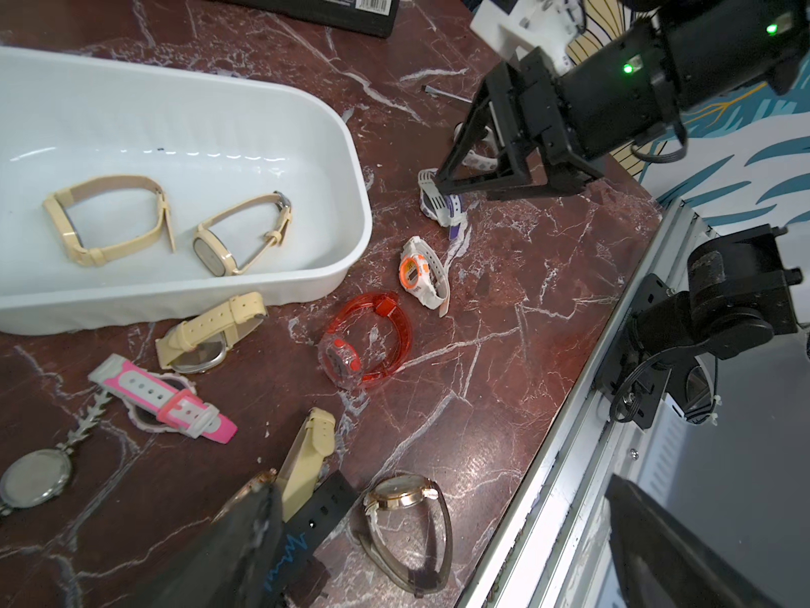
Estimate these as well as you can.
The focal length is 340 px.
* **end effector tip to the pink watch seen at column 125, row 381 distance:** 0.198 meters
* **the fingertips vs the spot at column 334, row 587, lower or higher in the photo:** higher
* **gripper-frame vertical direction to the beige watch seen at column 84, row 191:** up
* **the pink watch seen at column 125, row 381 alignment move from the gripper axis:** left: 0.175 meters / down: 0.032 meters
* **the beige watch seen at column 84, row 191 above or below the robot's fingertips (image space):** above
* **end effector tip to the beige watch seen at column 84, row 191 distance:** 0.312 meters
